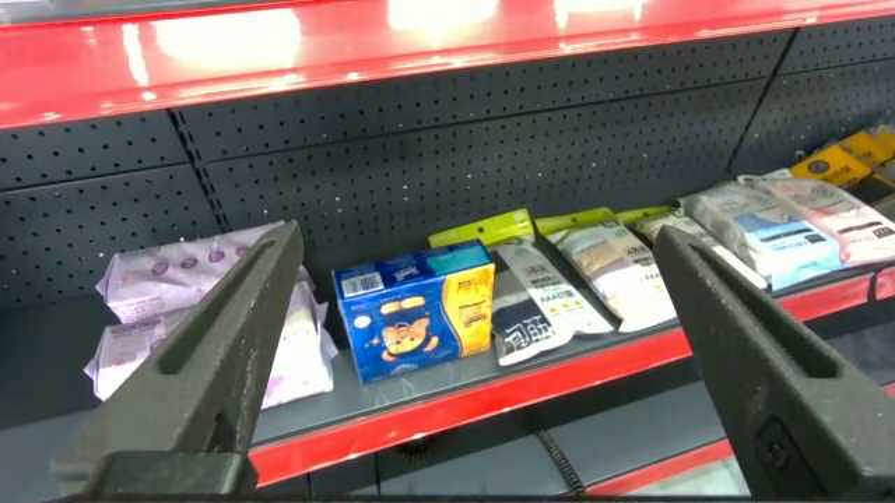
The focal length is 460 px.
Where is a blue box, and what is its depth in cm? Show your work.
Position in the image: (414, 310)
Opposite edges: (346, 328), (490, 292)
Span in the image = √((490 − 346)² + (328 − 292)²) = 148 px
Real span ≈ 15.4 cm
Depth = focal length × real span ÷ span in the image = 460 × 15.4 ÷ 148 = 47.9 cm
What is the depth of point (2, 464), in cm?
50.0
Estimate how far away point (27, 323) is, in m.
0.611
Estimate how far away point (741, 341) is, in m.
0.092
